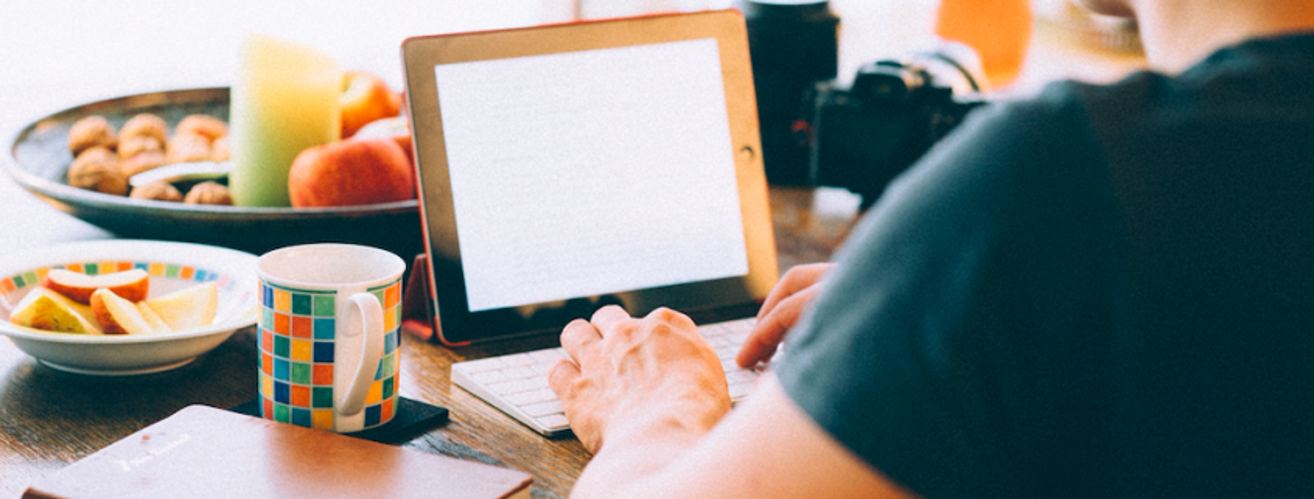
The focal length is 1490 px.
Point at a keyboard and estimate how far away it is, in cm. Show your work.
Position in the image: (545, 404)
Edge pixels: (454, 383), (759, 370)
Span in the image = √((759 − 454)² + (383 − 370)²) = 305 px
Real span ≈ 18.7 cm
Depth = focal length × real span ÷ span in the image = 1490 × 18.7 ÷ 305 = 91.4 cm
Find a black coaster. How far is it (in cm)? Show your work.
Position in the image: (391, 431)
Edge pixels: (229, 409), (445, 422)
Span in the image = √((445 − 229)² + (422 − 409)²) = 216 px
Real span ≈ 12.5 cm
Depth = focal length × real span ÷ span in the image = 1490 × 12.5 ÷ 216 = 86.2 cm
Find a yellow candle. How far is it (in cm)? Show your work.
Position in the image: (279, 115)
Edge pixels: (252, 205), (299, 44)
Span in the image = √((299 − 252)² + (205 − 44)²) = 168 px
Real span ≈ 12.5 cm
Depth = focal length × real span ÷ span in the image = 1490 × 12.5 ÷ 168 = 110.9 cm
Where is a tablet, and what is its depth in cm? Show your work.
Position in the image: (588, 171)
Edge pixels: (420, 187), (759, 156)
Span in the image = √((759 − 420)² + (187 − 156)²) = 340 px
Real span ≈ 23.1 cm
Depth = focal length × real span ÷ span in the image = 1490 × 23.1 ÷ 340 = 101.2 cm
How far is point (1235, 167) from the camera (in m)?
0.583
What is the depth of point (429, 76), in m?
0.969
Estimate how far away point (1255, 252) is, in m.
0.585
